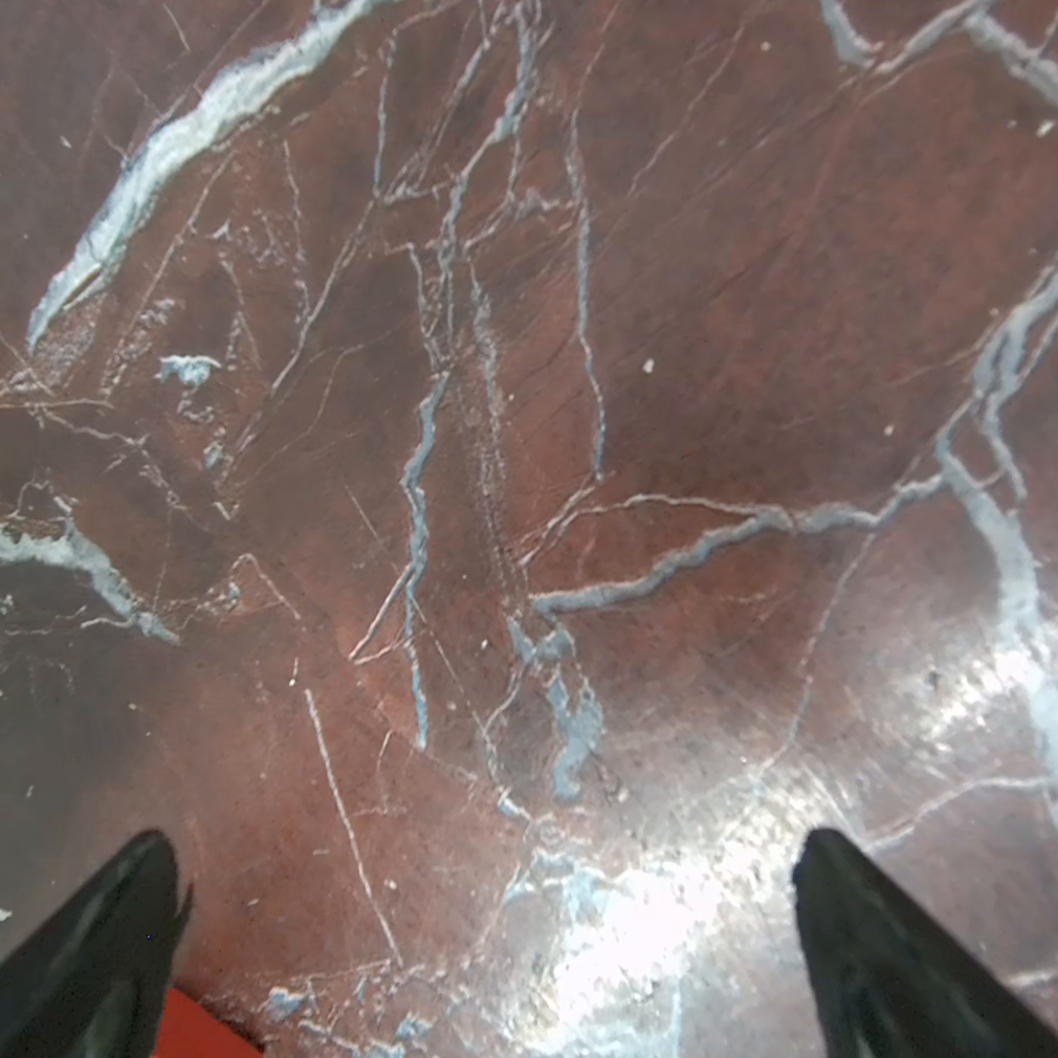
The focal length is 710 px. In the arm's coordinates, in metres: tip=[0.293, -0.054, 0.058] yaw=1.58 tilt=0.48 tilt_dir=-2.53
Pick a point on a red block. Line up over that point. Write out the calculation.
Red block: at (195, 1042)
Spot straight below the gripper: (557, 716)
Error right in the image ≈ -0.087 m
Error up in the image ≈ -0.086 m
Image right, in the arm's axes = (cos(yaw), sin(yaw)) = (cos(1.58), sin(1.58)) = (-0.009, 1.000)
Image up, in the arm's axes = (-sin(yaw), cos(yaw)) = (-1.000, -0.009)
Move = error right * image right + error up * image up = -0.087 * (-0.009, 1.000) + (-0.086) * (-1.000, -0.009) = (0.087, -0.086) m
Target = tip + move = (0.293, -0.054) + (0.087, -0.086) = (0.380, -0.140) m
Length of the move = sqrt(0.087^2 + (-0.086)^2) = 0.122 m
Already lined up (within 0.02 m)? 0.122 >= 0.02, so no
